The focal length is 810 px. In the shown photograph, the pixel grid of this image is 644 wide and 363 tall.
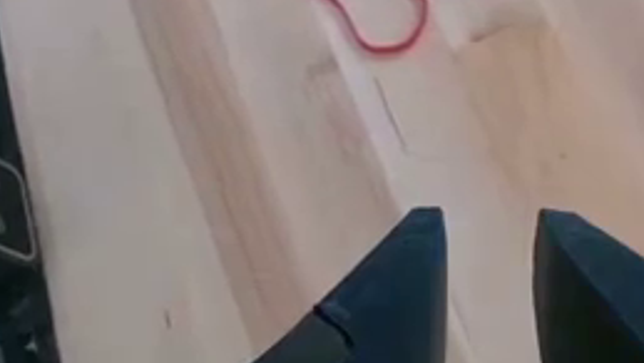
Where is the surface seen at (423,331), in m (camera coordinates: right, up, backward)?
(0.009, -0.013, -0.073)

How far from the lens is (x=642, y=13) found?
0.33m

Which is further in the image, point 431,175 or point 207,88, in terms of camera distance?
point 207,88

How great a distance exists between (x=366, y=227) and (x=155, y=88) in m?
0.12

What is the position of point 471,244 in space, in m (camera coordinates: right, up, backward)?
(0.057, -0.024, -0.308)

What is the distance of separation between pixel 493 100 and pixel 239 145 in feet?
0.35

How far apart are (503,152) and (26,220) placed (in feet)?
0.63

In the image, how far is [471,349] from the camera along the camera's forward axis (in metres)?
0.29

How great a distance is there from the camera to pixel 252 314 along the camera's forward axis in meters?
0.32

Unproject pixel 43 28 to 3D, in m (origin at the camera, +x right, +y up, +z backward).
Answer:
(-0.129, 0.072, -0.392)

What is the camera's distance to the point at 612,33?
1.070 feet

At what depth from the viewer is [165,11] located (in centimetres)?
38.1

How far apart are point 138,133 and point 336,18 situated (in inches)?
3.90

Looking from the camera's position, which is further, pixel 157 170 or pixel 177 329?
pixel 157 170

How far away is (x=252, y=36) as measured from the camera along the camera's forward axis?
1.200 ft

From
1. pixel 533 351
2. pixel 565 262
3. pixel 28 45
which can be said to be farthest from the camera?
pixel 28 45

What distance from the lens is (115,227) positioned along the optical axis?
13.58 inches

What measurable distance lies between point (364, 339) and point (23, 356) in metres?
0.29

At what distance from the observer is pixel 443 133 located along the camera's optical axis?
1.073 ft

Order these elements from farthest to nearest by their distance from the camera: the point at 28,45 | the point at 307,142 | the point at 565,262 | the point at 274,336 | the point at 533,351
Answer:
1. the point at 28,45
2. the point at 307,142
3. the point at 274,336
4. the point at 533,351
5. the point at 565,262

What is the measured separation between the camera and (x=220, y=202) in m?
0.34

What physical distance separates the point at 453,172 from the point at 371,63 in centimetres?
6.2

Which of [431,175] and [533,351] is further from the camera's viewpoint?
[431,175]
